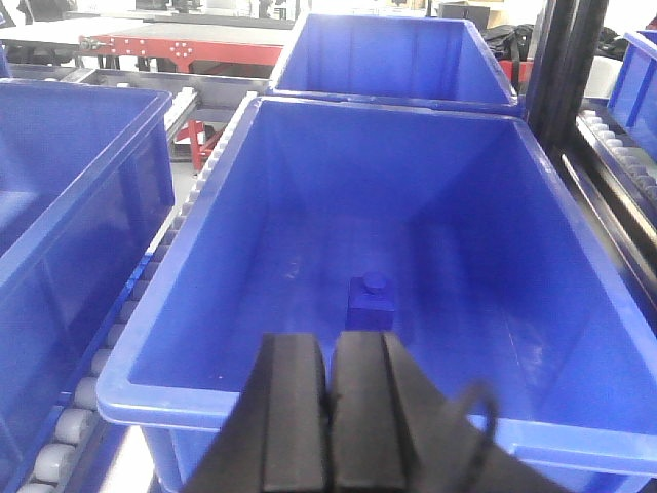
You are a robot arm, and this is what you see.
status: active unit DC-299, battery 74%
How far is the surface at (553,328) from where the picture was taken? ~0.46 m
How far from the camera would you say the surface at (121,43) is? ~1.52 m
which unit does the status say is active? The active unit is DC-299.
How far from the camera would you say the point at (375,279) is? ~0.50 m
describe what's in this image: A dark gripper reaches over an open blue bin holding one small blue object, with more blue bins and roller tracks around it.
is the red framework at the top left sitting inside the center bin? No, it's behind the bins.
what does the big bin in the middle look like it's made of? It looks like molded plastic.
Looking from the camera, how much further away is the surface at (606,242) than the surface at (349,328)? ~0.17 m
